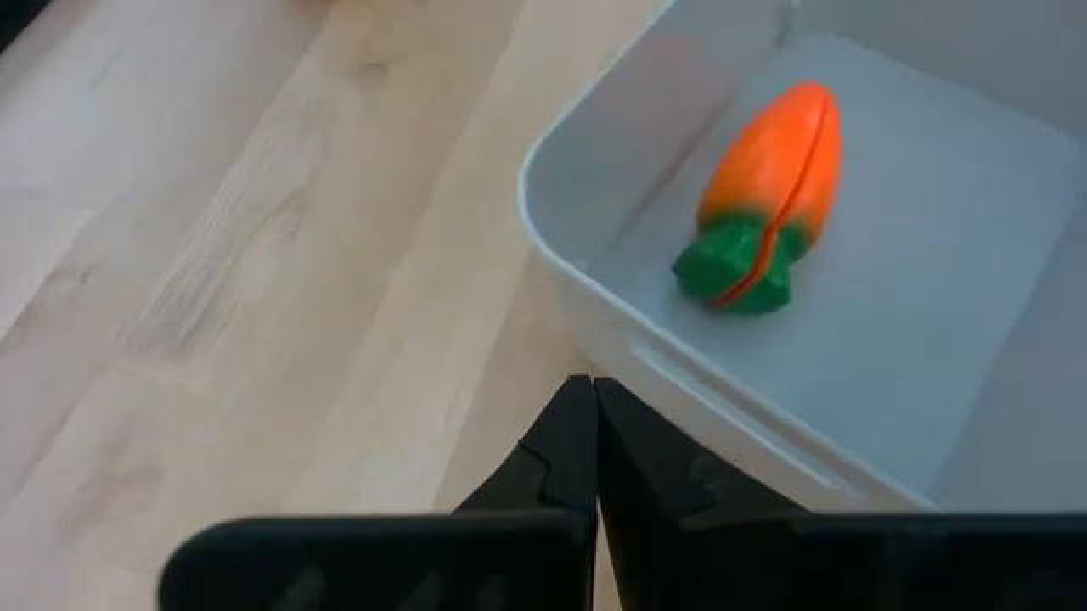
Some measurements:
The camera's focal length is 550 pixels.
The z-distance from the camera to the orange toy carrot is 17.3 centimetres.
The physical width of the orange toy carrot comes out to 3.9 centimetres.
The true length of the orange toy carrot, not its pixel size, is 8.4 centimetres.
